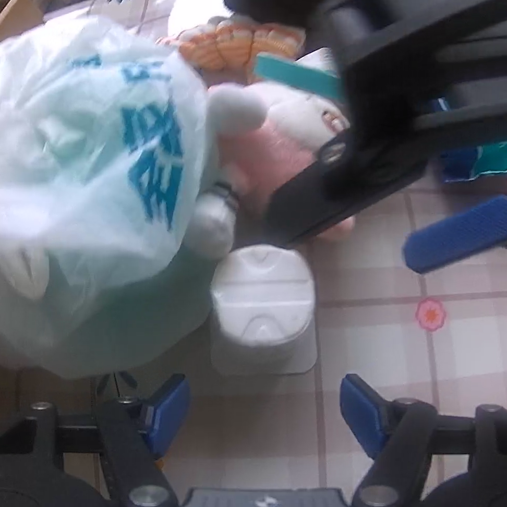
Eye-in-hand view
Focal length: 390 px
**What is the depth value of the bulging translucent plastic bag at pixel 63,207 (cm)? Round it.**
11 centimetres

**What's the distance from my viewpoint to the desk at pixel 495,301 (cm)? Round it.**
23 centimetres

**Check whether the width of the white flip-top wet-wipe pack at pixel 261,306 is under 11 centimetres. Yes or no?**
Yes

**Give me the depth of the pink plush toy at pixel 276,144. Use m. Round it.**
0.18 metres

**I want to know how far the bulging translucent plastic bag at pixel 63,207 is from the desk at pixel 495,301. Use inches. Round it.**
10 inches

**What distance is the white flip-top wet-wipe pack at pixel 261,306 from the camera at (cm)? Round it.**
17 centimetres

